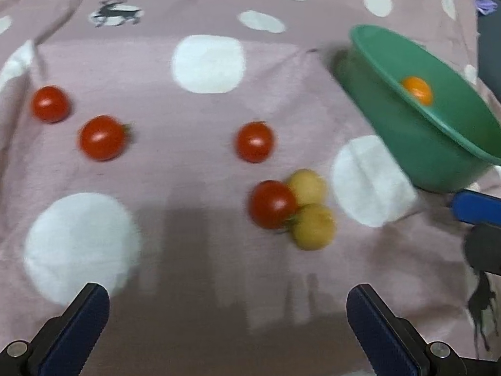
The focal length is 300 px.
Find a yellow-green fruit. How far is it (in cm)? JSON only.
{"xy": [313, 229], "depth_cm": 16.2}
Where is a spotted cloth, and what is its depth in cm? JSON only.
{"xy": [188, 18], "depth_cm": 32.7}
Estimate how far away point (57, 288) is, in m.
0.133
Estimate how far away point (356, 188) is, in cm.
19.7
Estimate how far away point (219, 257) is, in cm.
16.4
